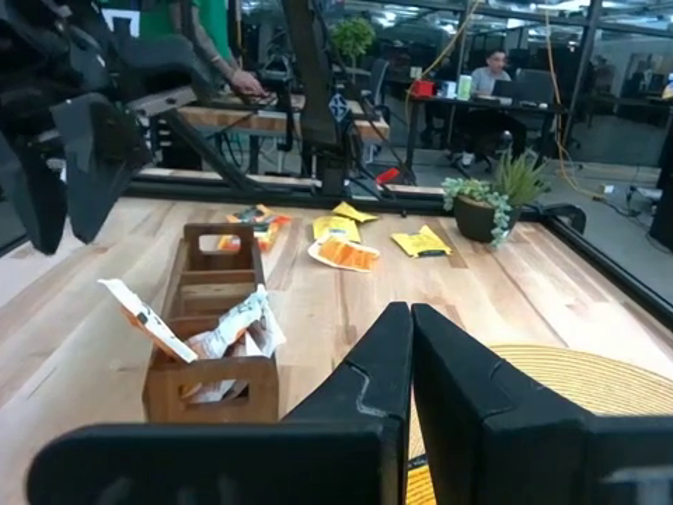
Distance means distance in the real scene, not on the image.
Straight-line distance, the spot at <112, 240> to the spot at <24, 240>: 9.6 cm.
The camera sees the spot at <24, 240> at a depth of 57.4 cm.
In this image, the depth of the spot at <271, 240> is roughly 61.3 cm.
Seen from the camera, the spot at <595, 380> lies at a depth of 37.2 cm.
